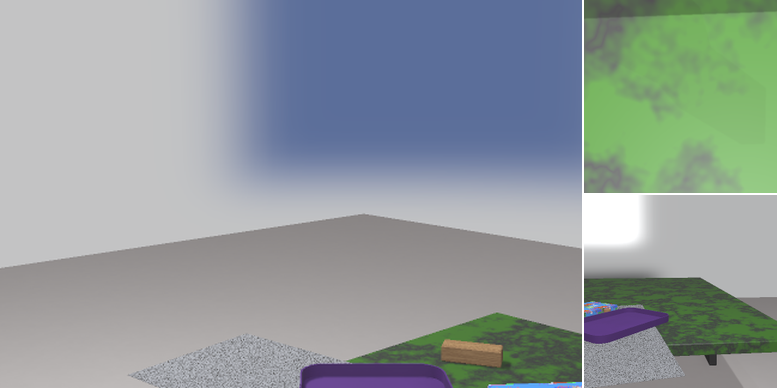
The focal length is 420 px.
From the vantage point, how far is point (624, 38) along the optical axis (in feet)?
0.432

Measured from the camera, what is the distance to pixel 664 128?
0.451 feet

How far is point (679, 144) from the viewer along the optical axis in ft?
0.454

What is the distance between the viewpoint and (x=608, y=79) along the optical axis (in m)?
0.135

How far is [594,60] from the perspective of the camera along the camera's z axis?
0.134 m

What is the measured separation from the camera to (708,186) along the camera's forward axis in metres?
0.141

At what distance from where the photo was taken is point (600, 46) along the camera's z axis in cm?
13.3
